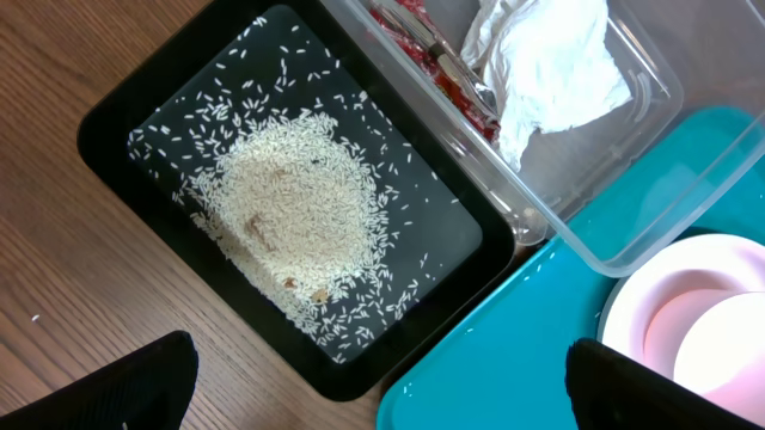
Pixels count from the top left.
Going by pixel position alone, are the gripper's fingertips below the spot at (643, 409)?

no

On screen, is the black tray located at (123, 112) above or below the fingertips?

above

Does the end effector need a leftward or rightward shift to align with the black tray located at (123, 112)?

left

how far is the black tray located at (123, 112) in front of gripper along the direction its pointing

around 20.5 centimeters

